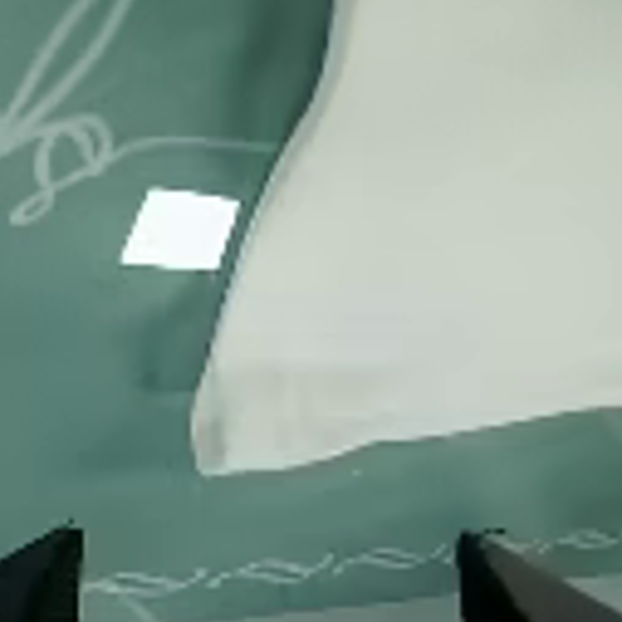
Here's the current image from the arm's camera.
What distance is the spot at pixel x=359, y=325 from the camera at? approx. 24.2cm
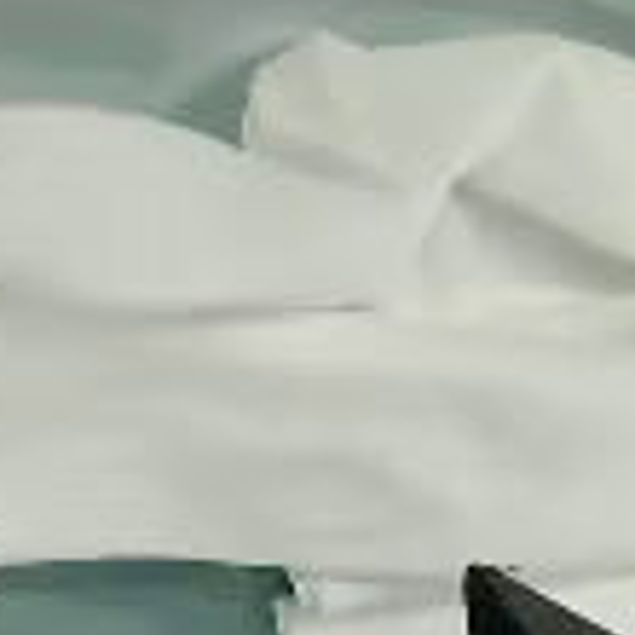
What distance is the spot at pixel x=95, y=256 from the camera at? approx. 28.4cm
